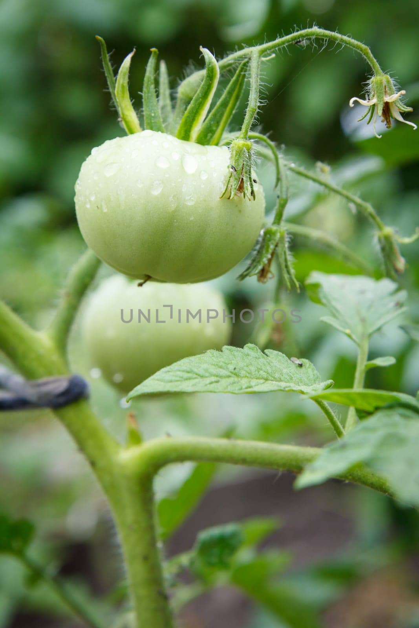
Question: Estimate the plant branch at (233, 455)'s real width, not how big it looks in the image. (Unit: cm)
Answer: 0.7 centimeters

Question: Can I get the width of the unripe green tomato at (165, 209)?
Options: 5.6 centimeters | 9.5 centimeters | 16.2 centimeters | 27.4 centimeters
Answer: 5.6 centimeters

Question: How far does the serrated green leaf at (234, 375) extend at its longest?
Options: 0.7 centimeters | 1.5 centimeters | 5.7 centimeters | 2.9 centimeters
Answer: 5.7 centimeters

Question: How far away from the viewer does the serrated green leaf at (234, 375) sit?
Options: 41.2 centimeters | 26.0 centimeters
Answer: 26.0 centimeters

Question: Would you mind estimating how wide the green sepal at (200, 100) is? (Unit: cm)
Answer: 0.6 centimeters

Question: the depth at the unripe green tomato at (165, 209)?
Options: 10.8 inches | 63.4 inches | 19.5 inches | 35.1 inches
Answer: 10.8 inches

